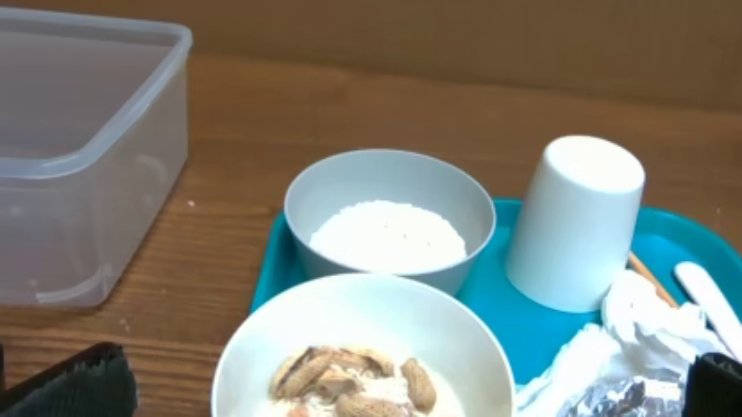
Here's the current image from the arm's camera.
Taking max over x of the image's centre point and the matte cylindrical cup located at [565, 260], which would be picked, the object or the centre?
the object

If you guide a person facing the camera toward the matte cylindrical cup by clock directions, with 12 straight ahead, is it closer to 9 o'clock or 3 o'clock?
9 o'clock

